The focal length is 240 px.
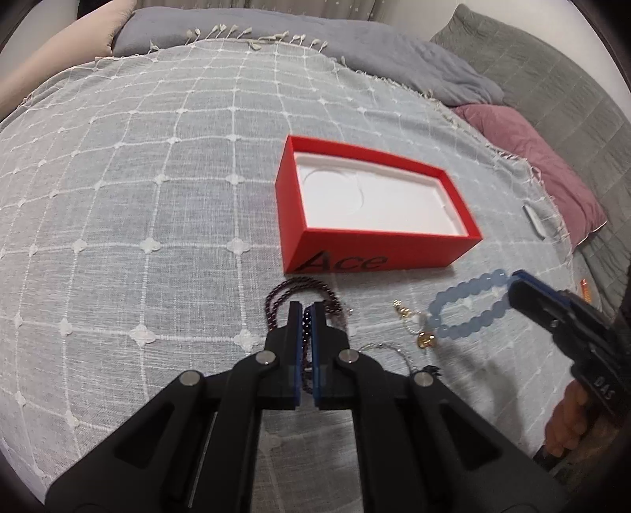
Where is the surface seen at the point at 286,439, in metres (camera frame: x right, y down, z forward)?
(-0.012, 0.120, 0.117)

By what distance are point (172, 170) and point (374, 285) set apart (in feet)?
0.699

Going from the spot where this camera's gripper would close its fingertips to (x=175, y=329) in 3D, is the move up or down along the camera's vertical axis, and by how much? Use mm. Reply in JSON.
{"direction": "down", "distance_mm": 18}

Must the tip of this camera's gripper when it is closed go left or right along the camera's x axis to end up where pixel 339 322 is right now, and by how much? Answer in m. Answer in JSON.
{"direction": "right", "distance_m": 0.025}

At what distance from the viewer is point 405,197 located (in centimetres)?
20.7

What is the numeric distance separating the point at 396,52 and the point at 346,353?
116.4 centimetres

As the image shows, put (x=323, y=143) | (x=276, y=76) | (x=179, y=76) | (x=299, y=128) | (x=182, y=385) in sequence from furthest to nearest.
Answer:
(x=276, y=76)
(x=179, y=76)
(x=299, y=128)
(x=323, y=143)
(x=182, y=385)

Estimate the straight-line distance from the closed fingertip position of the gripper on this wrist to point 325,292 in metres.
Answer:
0.052

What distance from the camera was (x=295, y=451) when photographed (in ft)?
0.372

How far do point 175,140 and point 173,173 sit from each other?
0.057 meters

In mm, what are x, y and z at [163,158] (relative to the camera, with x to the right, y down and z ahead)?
(-144, -92, 205)

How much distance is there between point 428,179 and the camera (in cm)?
22.8

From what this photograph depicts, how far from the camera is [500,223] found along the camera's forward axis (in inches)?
12.61

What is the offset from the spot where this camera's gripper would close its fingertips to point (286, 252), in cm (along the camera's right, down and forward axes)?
(-1.3, -3.2, 4.0)

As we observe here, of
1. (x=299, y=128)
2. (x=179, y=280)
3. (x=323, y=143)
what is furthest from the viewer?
(x=299, y=128)

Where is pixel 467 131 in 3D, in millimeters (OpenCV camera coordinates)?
(476, -342, 535)

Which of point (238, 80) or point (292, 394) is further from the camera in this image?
point (238, 80)

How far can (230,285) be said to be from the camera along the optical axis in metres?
0.164

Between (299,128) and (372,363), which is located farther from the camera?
(299,128)

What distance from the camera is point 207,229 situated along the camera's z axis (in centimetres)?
18.0

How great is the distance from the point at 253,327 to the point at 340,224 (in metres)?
0.092

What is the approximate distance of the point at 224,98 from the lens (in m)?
0.290

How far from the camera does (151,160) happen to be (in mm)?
200

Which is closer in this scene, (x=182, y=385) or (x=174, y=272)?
(x=182, y=385)

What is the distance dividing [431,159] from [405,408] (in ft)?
1.289

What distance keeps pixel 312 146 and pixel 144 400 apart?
0.224 metres

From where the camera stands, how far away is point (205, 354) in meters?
0.134
